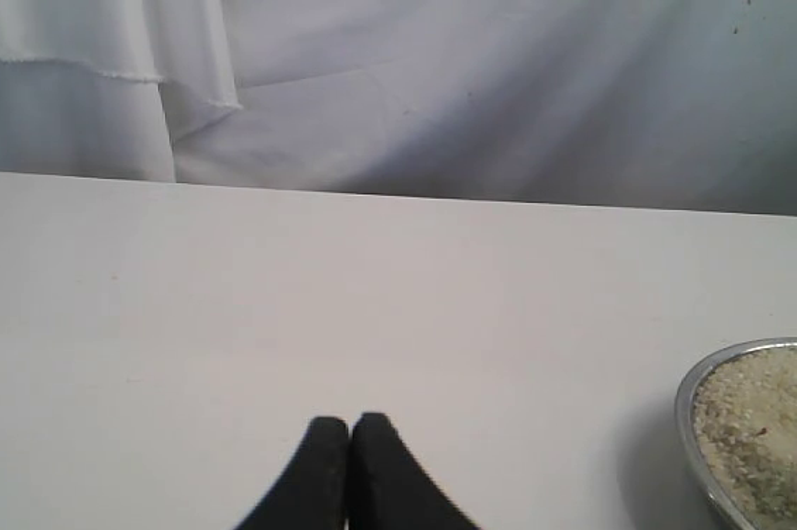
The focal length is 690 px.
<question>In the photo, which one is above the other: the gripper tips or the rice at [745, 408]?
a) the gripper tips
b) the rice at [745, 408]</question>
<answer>b</answer>
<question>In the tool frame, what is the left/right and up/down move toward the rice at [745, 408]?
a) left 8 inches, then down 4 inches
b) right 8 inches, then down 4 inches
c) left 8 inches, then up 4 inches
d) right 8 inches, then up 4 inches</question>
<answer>b</answer>
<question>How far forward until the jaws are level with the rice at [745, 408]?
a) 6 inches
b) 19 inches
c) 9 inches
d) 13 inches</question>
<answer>c</answer>
